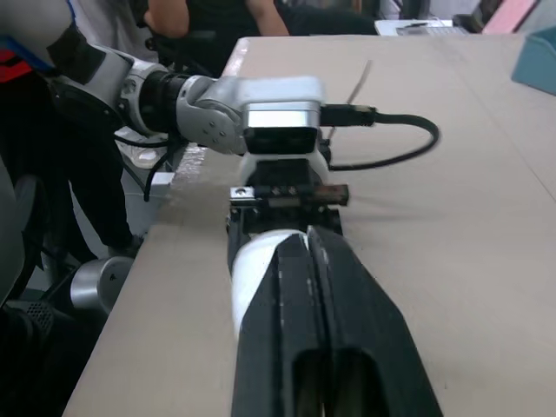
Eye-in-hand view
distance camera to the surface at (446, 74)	54.8 centimetres
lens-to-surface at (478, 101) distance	48.0 centimetres
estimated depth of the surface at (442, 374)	21.3 centimetres
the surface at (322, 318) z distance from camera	6.4 centimetres
